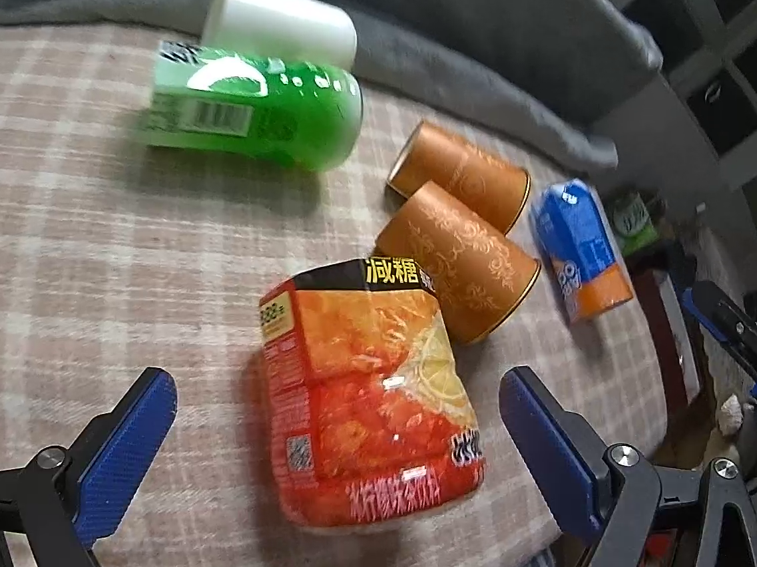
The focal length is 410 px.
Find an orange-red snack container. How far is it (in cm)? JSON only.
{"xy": [366, 404], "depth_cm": 12.7}
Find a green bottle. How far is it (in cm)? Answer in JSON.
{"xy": [253, 108], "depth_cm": 19.7}
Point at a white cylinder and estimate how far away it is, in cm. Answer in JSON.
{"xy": [279, 18], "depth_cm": 22.0}
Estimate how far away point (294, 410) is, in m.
0.135
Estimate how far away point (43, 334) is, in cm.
14.7
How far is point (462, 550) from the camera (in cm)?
19.0
